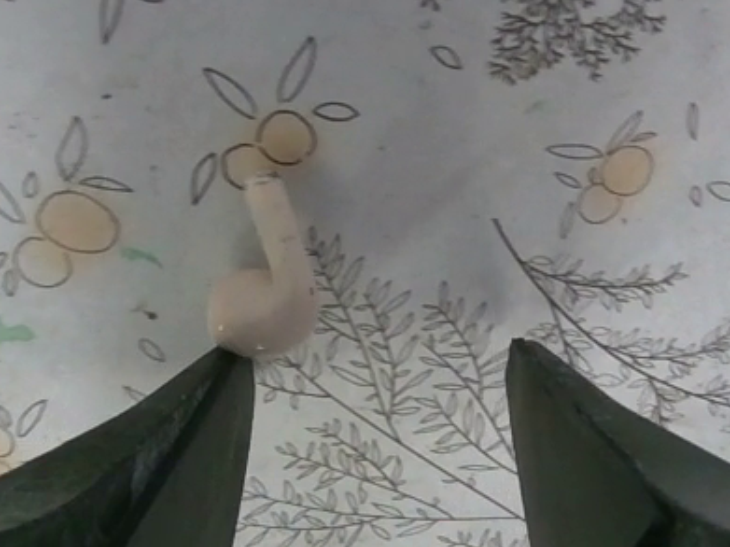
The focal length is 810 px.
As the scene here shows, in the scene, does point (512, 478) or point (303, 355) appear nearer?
point (303, 355)

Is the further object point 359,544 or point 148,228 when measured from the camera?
point 359,544

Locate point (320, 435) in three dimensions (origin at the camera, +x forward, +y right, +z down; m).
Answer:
(0.167, -0.009, 0.033)

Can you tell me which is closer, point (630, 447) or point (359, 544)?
point (630, 447)

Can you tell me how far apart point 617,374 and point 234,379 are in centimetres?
8.4

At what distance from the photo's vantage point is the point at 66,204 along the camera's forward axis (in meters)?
0.130

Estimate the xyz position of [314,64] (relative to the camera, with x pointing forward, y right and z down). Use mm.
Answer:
(124, -8, -32)

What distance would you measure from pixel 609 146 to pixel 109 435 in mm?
94

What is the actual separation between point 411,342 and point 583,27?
0.066 meters

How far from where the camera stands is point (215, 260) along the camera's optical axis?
0.460 feet

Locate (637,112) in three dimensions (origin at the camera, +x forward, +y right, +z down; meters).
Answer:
(0.138, 0.047, -0.028)

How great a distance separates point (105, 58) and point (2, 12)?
0.015m

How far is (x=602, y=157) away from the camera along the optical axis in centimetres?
14.1

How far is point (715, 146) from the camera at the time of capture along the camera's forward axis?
14.3 centimetres

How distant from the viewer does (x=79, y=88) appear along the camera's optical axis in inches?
4.75

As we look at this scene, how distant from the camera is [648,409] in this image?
178mm

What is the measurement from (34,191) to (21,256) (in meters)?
0.013

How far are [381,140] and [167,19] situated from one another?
38 millimetres

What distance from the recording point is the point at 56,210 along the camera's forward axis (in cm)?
13.0

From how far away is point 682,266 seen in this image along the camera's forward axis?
0.517ft

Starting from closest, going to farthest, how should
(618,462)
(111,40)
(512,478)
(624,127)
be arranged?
1. (618,462)
2. (111,40)
3. (624,127)
4. (512,478)

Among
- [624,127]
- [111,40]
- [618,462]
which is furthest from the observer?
[624,127]

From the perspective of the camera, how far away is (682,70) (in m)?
0.134
